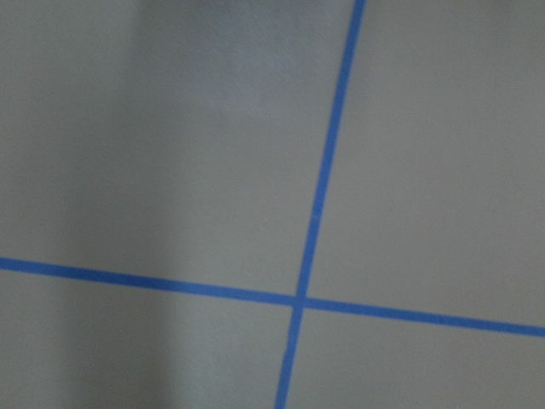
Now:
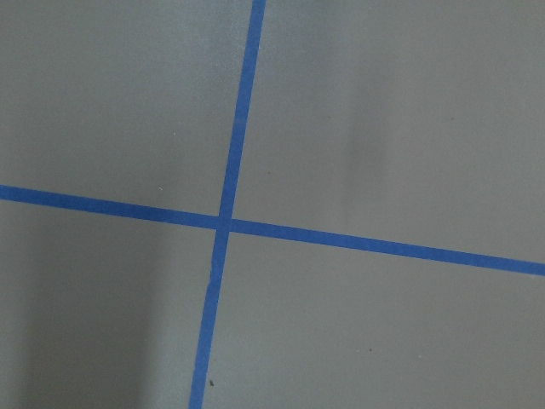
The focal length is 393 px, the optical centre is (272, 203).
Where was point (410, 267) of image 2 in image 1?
[451, 330]
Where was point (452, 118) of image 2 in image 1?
[490, 200]
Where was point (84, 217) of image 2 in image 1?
[177, 293]
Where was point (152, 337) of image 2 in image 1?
[233, 393]
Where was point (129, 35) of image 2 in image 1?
[214, 135]
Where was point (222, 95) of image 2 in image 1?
[293, 185]
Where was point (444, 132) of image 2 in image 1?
[482, 213]
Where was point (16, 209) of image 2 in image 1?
[120, 287]
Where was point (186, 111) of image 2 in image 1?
[262, 200]
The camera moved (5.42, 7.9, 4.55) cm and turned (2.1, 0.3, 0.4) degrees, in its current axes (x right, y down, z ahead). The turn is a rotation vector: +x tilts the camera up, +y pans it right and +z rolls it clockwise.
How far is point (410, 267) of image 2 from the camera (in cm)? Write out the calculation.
Match in image 1: (451, 330)
Lens distortion: small
Without the rotation = (451, 330) rotated by (-2.1, -0.3, -0.4) degrees = (452, 345)
Disparity in y = 345 − 267 = 78 px
Pixels from centre = 345 − 203 = 142 px
Depth = (focal length × move down − pixels from centre × move ahead) / disparity = (393 × 7.9 − 142 × 4.55) / 78 = (3104.7 − 646.1) / 78 = 2458.6 / 78 = 31.5 cm
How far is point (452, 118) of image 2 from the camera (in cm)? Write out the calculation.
Match in image 1: (490, 200)
Lens distortion: small
Without the rotation = (490, 200) rotated by (-2.1, -0.3, -0.4) degrees = (487, 213)
Disparity in y = 213 − 118 = 95 px
Pixels from centre = 213 − 203 = 10 px
Depth = (focal length × move down − pixels from centre × move ahead) / disparity = (393 × 7.9 − 10 × 4.55) / 95 = (3104.7 − 45.5) / 95 = 3059.2 / 95 = 32.2 cm
